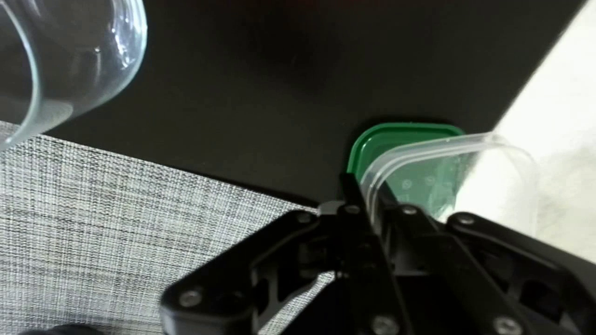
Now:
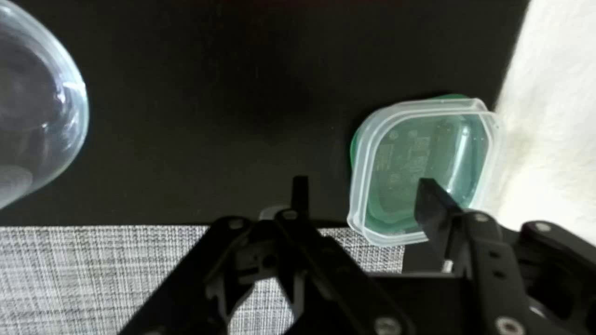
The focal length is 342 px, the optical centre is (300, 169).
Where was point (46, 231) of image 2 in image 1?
[61, 144]
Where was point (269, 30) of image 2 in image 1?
[316, 25]
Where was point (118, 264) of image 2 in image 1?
[118, 189]
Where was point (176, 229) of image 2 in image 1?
[180, 173]
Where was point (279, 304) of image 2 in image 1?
hidden
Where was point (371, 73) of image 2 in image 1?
[390, 87]
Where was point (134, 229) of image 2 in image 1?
[142, 163]
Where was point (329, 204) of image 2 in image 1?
[318, 188]
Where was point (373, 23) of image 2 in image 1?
[406, 45]
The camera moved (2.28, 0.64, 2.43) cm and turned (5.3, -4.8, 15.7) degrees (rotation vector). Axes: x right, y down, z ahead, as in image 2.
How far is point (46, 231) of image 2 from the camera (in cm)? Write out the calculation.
Match in image 1: (61, 144)
Lens distortion: small
Corrected for the turn = (61, 144) rotated by (-5.3, 4.8, -15.7) degrees = (106, 235)
Disparity in x = 106 - 46 = 60 px
Pixels from centre = 106 - 300 = -194 px
Depth = (focal length * move right - pixels from centre * move ahead) / disparity = (342 * 2.28 - (-194) * 2.43) / 60 = (779.76 - (-471.42)) / 60 = 1251.18 / 60 = 20.9 cm
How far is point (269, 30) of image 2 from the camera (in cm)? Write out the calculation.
Match in image 1: (316, 25)
Lens distortion: small
Corrected for the turn = (316, 25) rotated by (-5.3, 4.8, -15.7) degrees = (309, 57)
Disparity in x = 309 - 269 = 40 px
Pixels from centre = 309 - 300 = 9 px
Depth = (focal length * move right - pixels from centre * move ahead) / disparity = (342 * 2.28 - 9 * 2.43) / 40 = (779.76 - 21.87) / 40 = 757.89 / 40 = 18.9 cm
